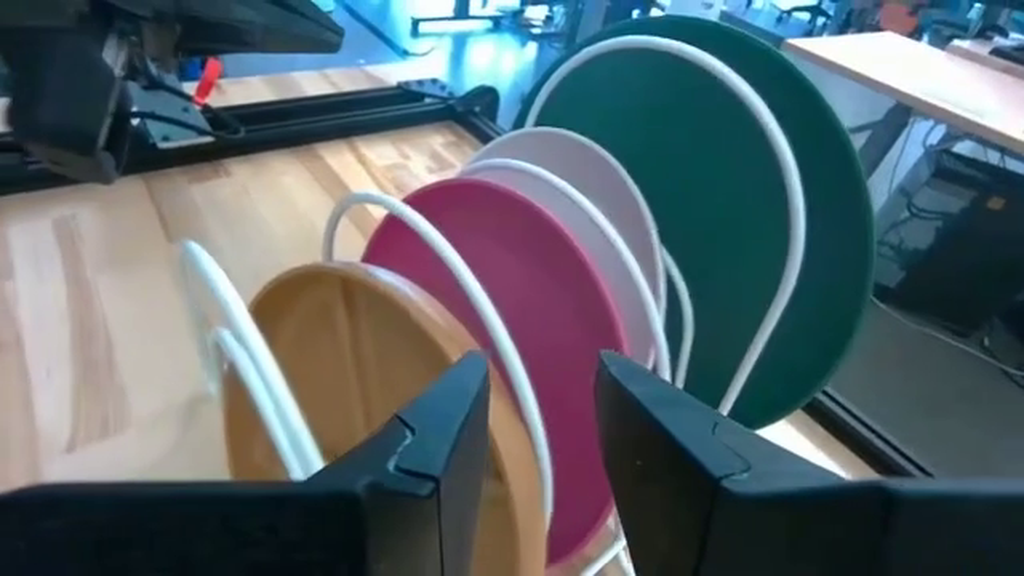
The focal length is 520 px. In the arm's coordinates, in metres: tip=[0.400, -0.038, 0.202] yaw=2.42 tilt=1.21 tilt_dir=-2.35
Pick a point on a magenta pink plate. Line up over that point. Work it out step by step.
Magenta pink plate: at (520, 253)
Going straight down, the gripper lands at: (506, 536)
Gap right in the picture ≈ 0.003 m
Gap up in the picture ≈ 0.117 m
Picture right, in the arm's axes = (cos(yaw), sin(yaw)) = (cos(2.42), sin(2.42)) = (-0.751, 0.661)
Picture up, in the arm's axes = (-sin(yaw), cos(yaw)) = (-0.661, -0.751)
Move = gap right * picture right + gap up * picture up = 0.003 * (-0.751, 0.661) + 0.117 * (-0.661, -0.751) = (-0.080, -0.086) m
Target = tip + move = (0.400, -0.038) + (-0.080, -0.086) = (0.320, -0.124) m
Distance to move = sqrt((-0.080)^2 + (-0.086)^2) = 0.117 m
Lined up before moving (within 0.02 m)? 0.117 >= 0.02, so no
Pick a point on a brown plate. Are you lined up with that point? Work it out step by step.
Brown plate: at (364, 336)
Going straight down, the gripper lands at: (506, 536)
Gap right in the picture ≈ -0.058 m
Gap up in the picture ≈ 0.069 m
Picture right, in the arm's axes = (cos(yaw), sin(yaw)) = (cos(2.42), sin(2.42)) = (-0.751, 0.661)
Picture up, in the arm's axes = (-sin(yaw), cos(yaw)) = (-0.661, -0.751)
Move = gap right * picture right + gap up * picture up = -0.058 * (-0.751, 0.661) + 0.069 * (-0.661, -0.751) = (-0.002, -0.090) m
Target = tip + move = (0.400, -0.038) + (-0.002, -0.090) = (0.398, -0.128) m
Distance to move = sqrt((-0.002)^2 + (-0.090)^2) = 0.090 m
Lined up (within 0.02 m)? 0.090 >= 0.02, so no
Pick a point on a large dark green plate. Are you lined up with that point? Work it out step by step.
Large dark green plate: at (637, 98)
Going straight down, the gripper lands at: (506, 536)
Gap right in the picture ≈ 0.059 m
Gap up in the picture ≈ 0.198 m
Picture right, in the arm's axes = (cos(yaw), sin(yaw)) = (cos(2.42), sin(2.42)) = (-0.751, 0.661)
Picture up, in the arm's axes = (-sin(yaw), cos(yaw)) = (-0.661, -0.751)
Move = gap right * picture right + gap up * picture up = 0.059 * (-0.751, 0.661) + 0.198 * (-0.661, -0.751) = (-0.175, -0.110) m
Target = tip + move = (0.400, -0.038) + (-0.175, -0.110) = (0.225, -0.148) m
Distance to move = sqrt((-0.175)^2 + (-0.110)^2) = 0.207 m
Lined up (within 0.02 m)? 0.207 >= 0.02, so no
